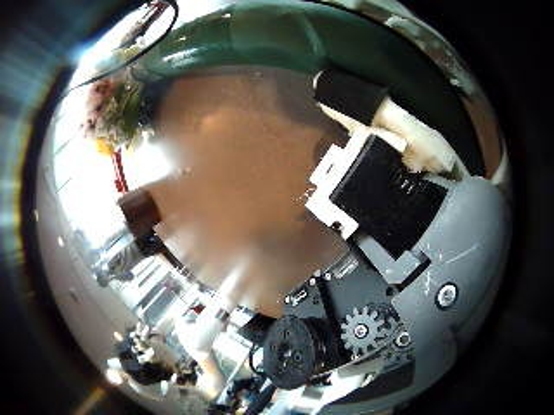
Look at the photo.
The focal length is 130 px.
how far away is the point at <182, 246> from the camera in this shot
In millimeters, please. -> 293 millimeters
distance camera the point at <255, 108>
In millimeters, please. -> 75 millimeters
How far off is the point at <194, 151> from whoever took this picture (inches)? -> 4.5 inches
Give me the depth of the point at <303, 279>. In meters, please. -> 0.143 meters
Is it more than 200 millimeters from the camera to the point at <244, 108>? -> no
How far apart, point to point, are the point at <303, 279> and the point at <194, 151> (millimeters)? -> 188 millimeters
